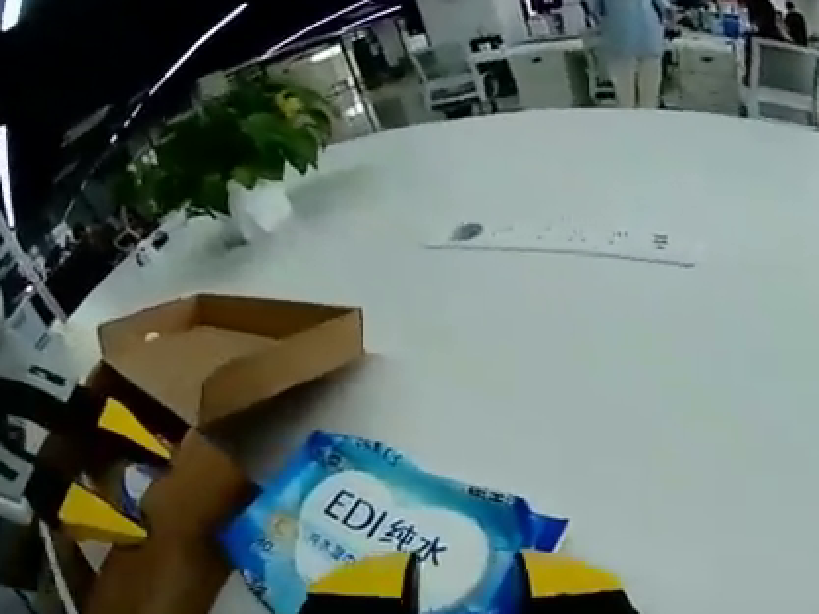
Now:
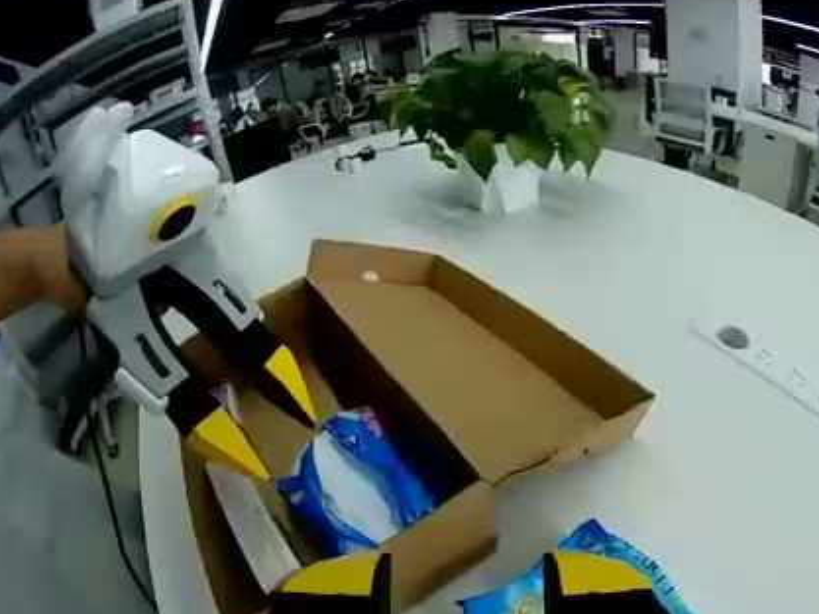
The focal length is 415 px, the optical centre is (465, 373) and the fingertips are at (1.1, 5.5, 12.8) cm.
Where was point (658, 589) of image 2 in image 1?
[388, 463]
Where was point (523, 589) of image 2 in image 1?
[266, 510]
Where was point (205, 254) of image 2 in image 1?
[11, 348]
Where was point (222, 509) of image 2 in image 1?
[97, 575]
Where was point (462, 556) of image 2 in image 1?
[230, 506]
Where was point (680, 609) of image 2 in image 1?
[417, 474]
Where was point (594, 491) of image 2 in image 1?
[337, 412]
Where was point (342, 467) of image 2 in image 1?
[146, 483]
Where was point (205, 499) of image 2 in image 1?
[80, 574]
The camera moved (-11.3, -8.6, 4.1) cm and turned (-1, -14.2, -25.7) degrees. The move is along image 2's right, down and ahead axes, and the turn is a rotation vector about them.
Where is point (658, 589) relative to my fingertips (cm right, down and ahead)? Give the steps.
Same point in image 1: (388, 463)
Lens distortion: too large to triangulate
Depth ≈ 19.1 cm
Right of the camera ≈ 10.8 cm
Down from the camera ≈ 12.1 cm
From the fingertips = (right, down, depth) - fingertips = (10.8, 12.1, 19.1) - (1.1, 5.5, 12.8) = (9.7, 6.6, 6.3) cm
Between the fingers? no
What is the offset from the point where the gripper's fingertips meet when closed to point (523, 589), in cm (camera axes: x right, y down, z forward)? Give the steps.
Same point in image 1: (266, 510)
Lens distortion: too large to triangulate
Depth ≈ 19.8 cm
Right of the camera ≈ 3.1 cm
Down from the camera ≈ 11.5 cm
From the fingertips = (right, down, depth) - fingertips = (3.1, 11.5, 19.8) - (1.1, 5.5, 12.8) = (2.0, 6.0, 7.0) cm
Between the fingers? no
